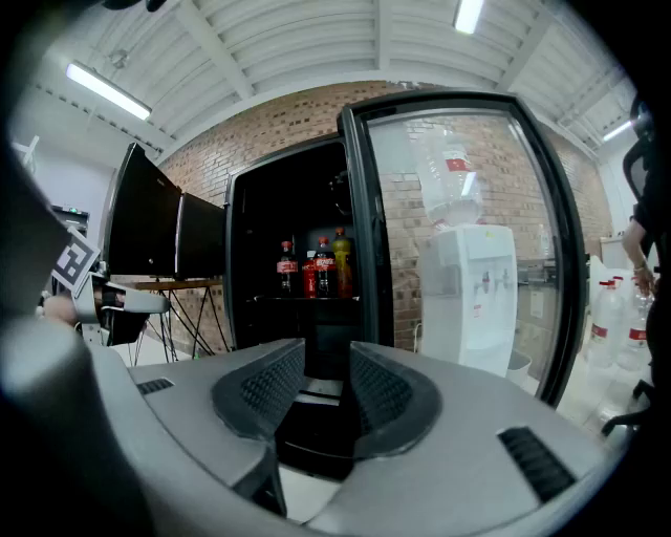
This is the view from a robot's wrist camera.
Find the yellow bottle. Give the pixel, then the depth in cm. -> (342, 261), 52.2 cm
Not the pixel distance, the real one: how far is pixel (439, 147) from pixel (464, 253) (cm)? Digits only. -> 19.2
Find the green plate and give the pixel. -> can't see any green plate
